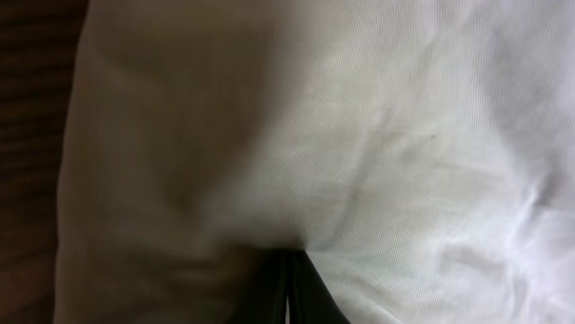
Wrist camera up/down from the gripper axis toward the beige cloth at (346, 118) - up
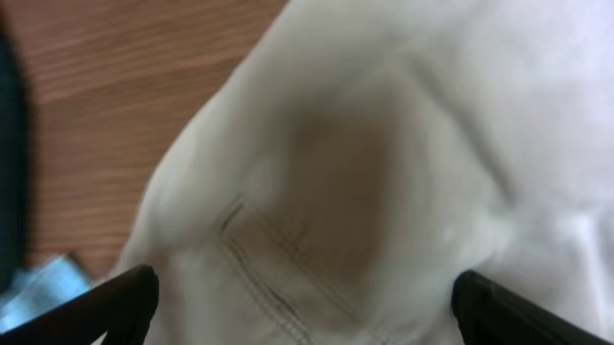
Wrist camera up/down from the gripper axis toward the beige cloth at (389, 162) - up
